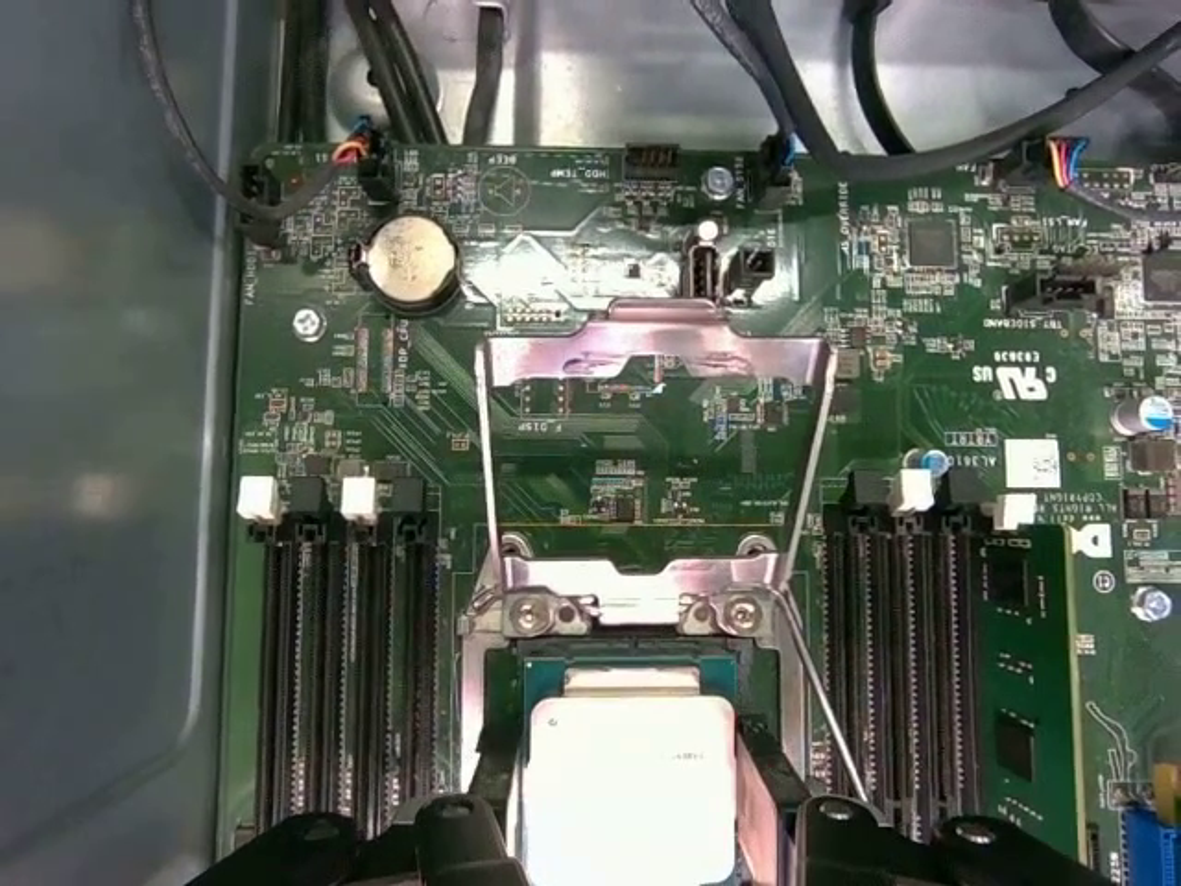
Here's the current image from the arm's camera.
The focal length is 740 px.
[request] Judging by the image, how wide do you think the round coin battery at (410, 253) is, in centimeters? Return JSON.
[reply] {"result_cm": 2.2}
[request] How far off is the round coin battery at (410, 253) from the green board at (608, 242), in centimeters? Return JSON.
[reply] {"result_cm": 4.5}
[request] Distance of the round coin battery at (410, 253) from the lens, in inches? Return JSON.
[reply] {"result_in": 6.5}
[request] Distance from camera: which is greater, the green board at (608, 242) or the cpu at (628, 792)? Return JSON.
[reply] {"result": "green board"}
